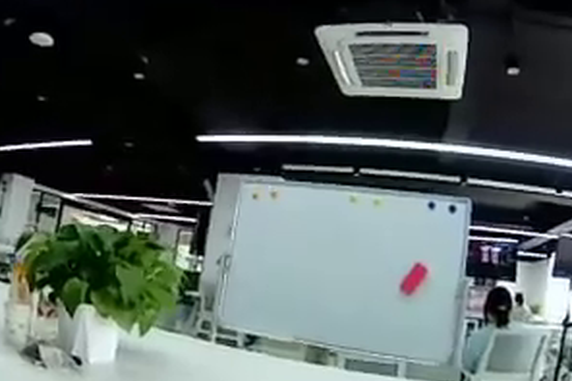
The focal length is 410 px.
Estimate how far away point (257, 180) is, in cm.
162.2
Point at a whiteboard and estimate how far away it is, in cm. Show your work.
Position in the image: (323, 254)
Opposite edges: (335, 347), (356, 190)
Span in pixels = sqrt((356 - 335)^2 + (347 - 190)^2) = 158 px
Actual span: about 57.9 cm
Distance from the camera = focal length * actual span / span in pixels = 410 * 57.9 / 158 = 150.2 cm
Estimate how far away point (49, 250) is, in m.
0.788
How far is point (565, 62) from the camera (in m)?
2.111
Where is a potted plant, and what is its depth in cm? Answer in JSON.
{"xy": [109, 277], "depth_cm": 76.7}
